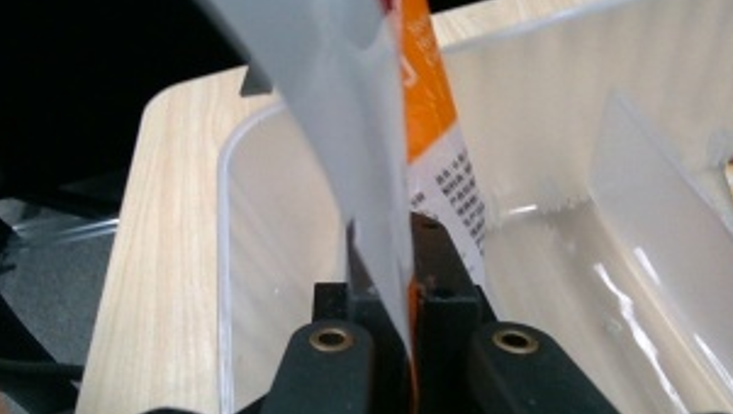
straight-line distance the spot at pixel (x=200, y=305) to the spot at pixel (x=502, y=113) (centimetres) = 16.2
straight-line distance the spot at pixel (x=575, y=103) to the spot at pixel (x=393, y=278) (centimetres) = 16.3
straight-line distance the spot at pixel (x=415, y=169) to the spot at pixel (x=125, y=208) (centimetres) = 23.7
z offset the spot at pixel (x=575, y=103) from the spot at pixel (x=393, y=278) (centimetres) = 13.4
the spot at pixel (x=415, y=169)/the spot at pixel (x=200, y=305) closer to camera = spot at pixel (x=415, y=169)
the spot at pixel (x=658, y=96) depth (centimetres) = 21.5
